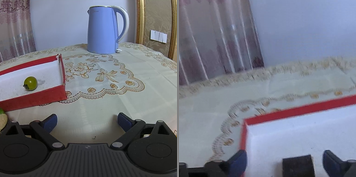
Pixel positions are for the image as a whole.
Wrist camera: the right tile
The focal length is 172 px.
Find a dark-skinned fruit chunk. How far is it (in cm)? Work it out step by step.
Pixel: (298, 170)
Edges: (282, 174), (314, 169)
Span in the image = sqrt((314 - 282)^2 + (174 - 169)^2) = 32 px
True span: about 3.3 cm
Depth = focal length * true span / span in the image = 172 * 3.3 / 32 = 17.7 cm
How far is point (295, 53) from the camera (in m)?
1.146
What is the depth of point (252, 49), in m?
1.214
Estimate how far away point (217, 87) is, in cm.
48.7
